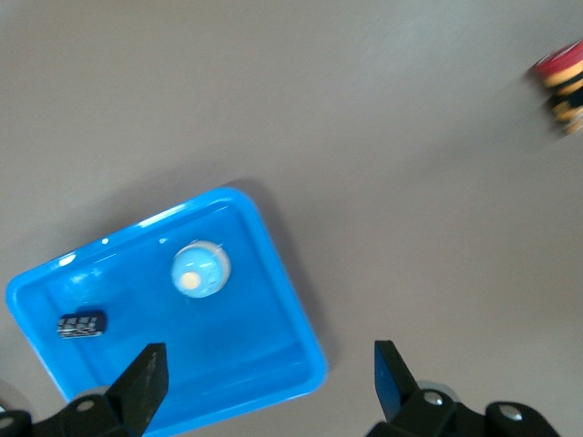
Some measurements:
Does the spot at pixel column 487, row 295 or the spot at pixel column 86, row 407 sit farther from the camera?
spot at pixel column 487, row 295
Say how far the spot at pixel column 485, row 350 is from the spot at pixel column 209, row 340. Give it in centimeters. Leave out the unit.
33.7
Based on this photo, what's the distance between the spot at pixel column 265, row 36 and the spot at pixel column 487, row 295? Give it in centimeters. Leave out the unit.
37.6
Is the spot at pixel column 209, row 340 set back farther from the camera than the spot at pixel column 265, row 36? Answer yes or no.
yes
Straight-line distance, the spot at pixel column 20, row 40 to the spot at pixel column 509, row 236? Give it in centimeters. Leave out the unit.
57.5
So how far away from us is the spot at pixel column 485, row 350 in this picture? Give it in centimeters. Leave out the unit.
42.0
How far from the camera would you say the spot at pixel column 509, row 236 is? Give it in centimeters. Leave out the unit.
38.7
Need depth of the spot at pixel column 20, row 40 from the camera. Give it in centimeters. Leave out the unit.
37.9
